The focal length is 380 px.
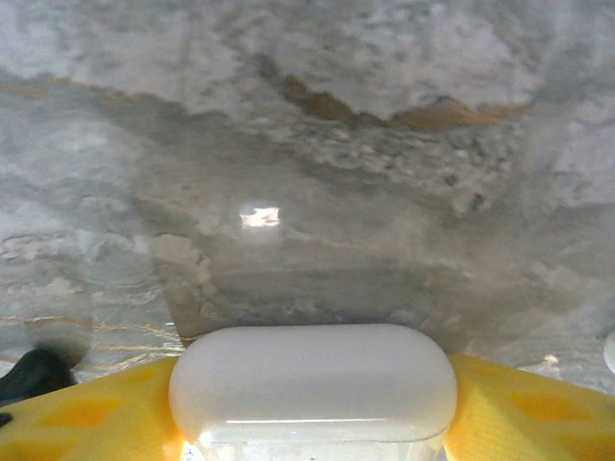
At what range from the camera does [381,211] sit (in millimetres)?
67

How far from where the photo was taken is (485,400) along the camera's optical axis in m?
0.067

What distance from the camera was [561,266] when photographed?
7.3 centimetres

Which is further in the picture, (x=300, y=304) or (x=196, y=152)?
(x=300, y=304)

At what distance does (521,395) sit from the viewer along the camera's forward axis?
0.229 ft

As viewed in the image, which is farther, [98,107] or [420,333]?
[420,333]

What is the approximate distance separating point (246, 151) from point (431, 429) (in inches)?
2.36

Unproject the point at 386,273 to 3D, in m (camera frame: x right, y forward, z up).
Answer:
(0.016, 0.075, -0.008)

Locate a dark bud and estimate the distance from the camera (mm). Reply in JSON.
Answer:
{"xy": [34, 370], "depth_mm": 87}

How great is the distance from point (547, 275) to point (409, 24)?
0.056 metres

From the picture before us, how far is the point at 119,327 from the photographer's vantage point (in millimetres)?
87

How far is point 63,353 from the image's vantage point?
0.306 feet

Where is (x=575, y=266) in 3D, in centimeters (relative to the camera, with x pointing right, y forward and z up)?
(5.3, 7.3, -0.7)

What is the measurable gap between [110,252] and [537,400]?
0.285 feet

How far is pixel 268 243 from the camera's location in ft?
0.235

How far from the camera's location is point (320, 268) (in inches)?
2.95

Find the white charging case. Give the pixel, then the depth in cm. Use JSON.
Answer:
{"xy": [312, 383], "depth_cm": 6.7}
